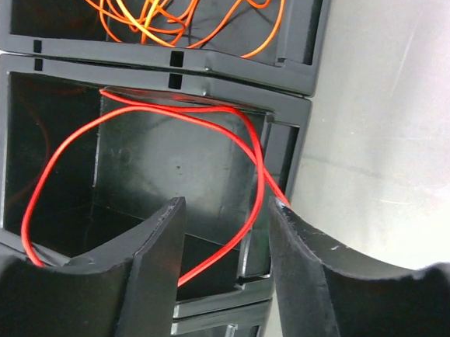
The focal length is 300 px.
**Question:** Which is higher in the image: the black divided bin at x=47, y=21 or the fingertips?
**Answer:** The black divided bin at x=47, y=21.

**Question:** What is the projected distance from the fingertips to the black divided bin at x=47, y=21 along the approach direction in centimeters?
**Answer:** About 11.2 centimeters.

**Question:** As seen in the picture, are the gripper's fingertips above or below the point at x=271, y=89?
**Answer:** Below.

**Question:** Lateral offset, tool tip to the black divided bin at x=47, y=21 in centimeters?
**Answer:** Left: 11.5 centimeters.

